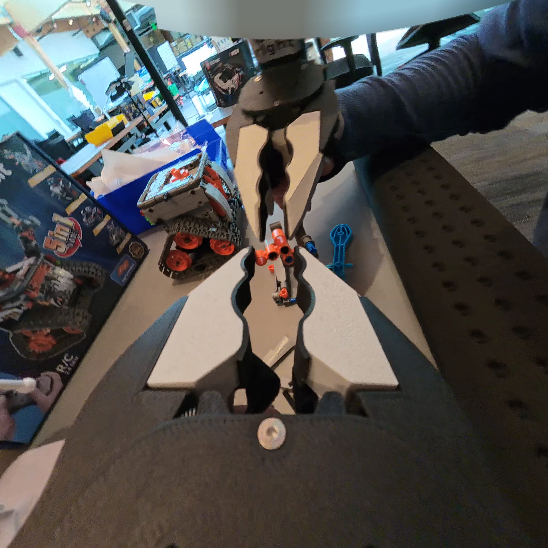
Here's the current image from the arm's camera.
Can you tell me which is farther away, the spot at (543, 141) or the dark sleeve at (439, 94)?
The spot at (543, 141).
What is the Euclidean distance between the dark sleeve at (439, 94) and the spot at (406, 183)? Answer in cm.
About 9.8 cm.
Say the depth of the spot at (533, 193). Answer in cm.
About 109.0 cm.
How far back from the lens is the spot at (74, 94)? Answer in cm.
About 465.7 cm.
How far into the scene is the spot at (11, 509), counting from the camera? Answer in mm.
About 213 mm.
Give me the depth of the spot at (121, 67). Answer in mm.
About 4631 mm.
